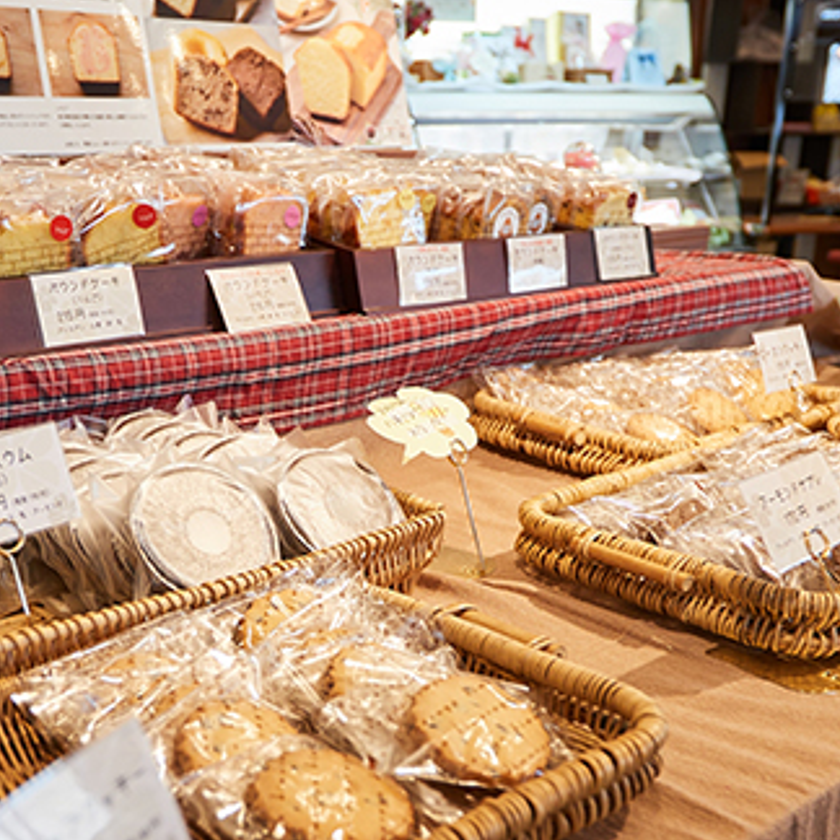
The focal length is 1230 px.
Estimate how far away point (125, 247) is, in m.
0.942
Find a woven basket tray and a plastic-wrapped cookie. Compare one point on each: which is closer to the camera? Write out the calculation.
Woven basket tray: at (42, 631), depth: about 65.0 cm
Plastic-wrapped cookie: at (330, 805), depth: about 55.0 cm
Comparison: 55.0 < 65.0
Answer: plastic-wrapped cookie
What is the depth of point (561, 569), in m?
0.846
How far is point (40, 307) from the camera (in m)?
0.884
